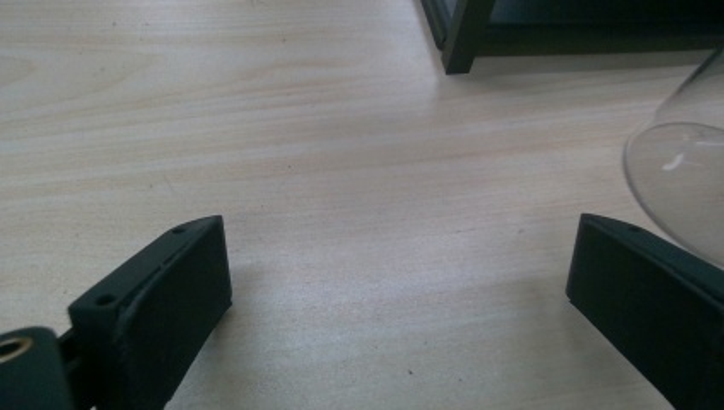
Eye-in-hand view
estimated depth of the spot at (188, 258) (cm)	7.0
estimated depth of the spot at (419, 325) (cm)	10.1
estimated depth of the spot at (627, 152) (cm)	13.3
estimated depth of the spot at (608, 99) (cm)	15.0
